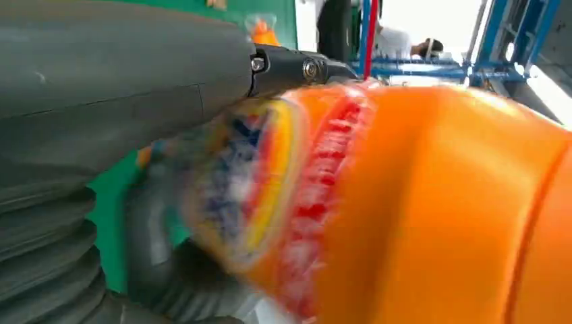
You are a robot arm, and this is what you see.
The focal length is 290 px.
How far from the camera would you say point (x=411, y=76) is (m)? 2.191 m.
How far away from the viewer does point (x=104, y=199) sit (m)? 0.288 m.
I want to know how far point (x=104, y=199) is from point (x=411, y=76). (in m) 2.307 m.
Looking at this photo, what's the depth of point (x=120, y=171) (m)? 0.303 m.
